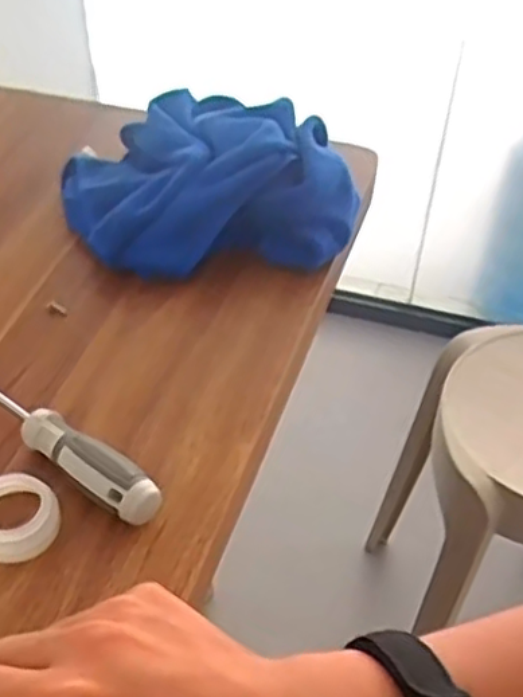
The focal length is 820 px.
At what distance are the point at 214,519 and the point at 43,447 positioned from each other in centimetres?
9.9

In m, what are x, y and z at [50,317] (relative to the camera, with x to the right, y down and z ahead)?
(-0.137, -0.020, 0.523)

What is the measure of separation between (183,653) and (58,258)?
350mm

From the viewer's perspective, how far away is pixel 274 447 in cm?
126.5

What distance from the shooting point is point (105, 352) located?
1.629 feet

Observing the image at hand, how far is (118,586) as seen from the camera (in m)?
0.38

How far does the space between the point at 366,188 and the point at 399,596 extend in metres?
0.81

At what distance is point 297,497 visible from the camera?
49.27 inches

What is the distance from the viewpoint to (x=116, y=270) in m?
0.55

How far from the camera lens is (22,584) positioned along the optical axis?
378 mm

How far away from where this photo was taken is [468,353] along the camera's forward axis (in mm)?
889

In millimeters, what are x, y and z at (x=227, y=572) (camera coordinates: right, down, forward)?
(-52, 351, 1257)

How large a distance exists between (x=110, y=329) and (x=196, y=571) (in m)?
0.19

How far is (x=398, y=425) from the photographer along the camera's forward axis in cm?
135.9

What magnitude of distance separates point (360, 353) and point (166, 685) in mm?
1239

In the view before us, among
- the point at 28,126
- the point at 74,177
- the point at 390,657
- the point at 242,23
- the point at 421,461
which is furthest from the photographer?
the point at 242,23

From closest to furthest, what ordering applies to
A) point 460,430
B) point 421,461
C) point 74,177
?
point 74,177, point 460,430, point 421,461

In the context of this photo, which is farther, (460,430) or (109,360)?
(460,430)

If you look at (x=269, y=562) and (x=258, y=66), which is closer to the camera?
(x=269, y=562)

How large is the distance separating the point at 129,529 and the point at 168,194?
0.23m

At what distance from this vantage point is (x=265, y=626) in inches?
49.81

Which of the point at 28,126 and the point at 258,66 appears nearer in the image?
the point at 28,126

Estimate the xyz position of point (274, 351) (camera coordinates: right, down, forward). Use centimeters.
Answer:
(0.8, 0.2, 50.4)
